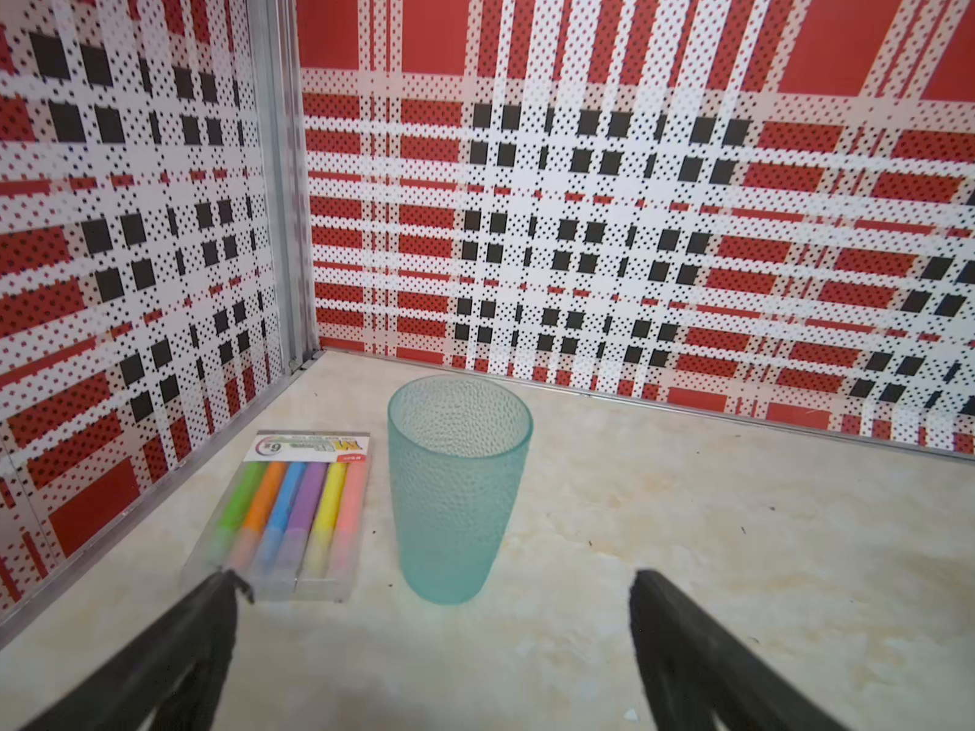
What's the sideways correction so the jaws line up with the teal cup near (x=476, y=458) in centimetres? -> right: 2.1 cm
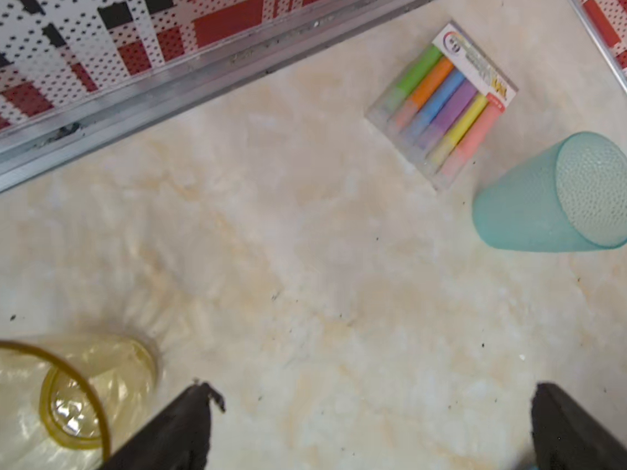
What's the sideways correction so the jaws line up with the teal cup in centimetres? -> right: 13.0 cm
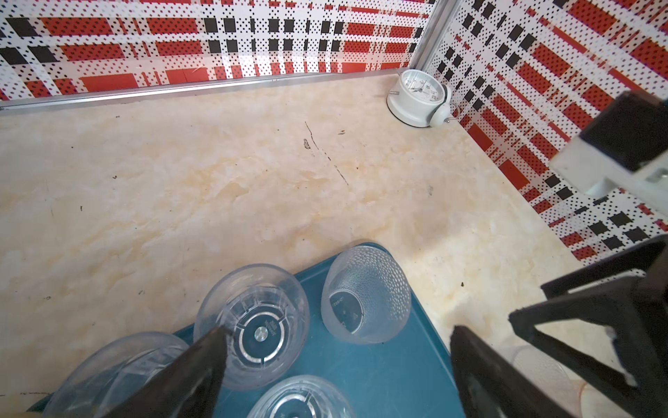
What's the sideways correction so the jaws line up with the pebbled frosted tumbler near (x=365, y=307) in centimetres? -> right: 3.5 cm
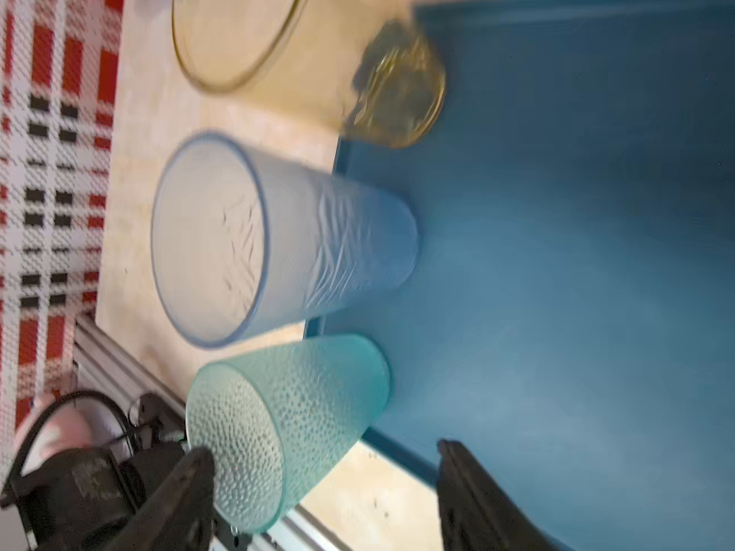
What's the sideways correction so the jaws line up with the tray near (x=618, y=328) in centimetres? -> right: 14.6 cm
